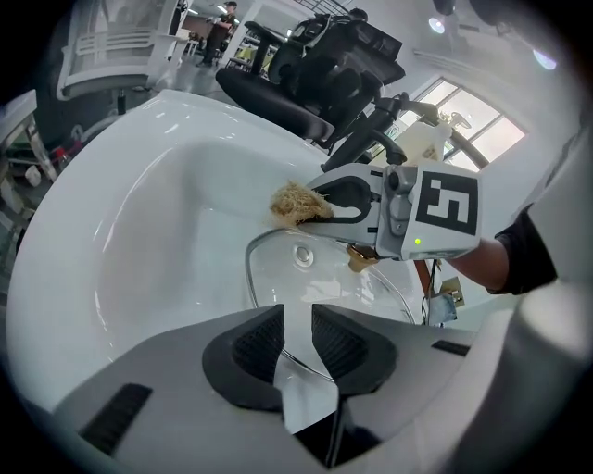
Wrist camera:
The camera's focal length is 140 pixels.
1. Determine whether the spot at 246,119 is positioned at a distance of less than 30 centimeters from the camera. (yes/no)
yes
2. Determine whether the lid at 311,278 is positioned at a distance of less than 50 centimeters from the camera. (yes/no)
yes
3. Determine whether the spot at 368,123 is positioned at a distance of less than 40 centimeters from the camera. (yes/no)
yes
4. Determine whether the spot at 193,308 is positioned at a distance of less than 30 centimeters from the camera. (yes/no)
yes
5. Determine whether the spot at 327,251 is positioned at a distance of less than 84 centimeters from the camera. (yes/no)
yes
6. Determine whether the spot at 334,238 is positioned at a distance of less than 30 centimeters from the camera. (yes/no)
yes
